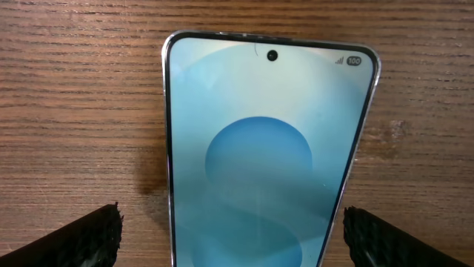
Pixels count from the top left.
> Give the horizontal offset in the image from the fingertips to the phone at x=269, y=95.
Estimate: 1.2 cm right.
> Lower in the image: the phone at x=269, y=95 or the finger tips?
The finger tips are lower in the image.
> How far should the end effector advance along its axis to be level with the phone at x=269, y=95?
Looks like 0.9 cm.
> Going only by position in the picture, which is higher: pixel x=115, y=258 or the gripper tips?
In the picture, the gripper tips appear higher than pixel x=115, y=258.
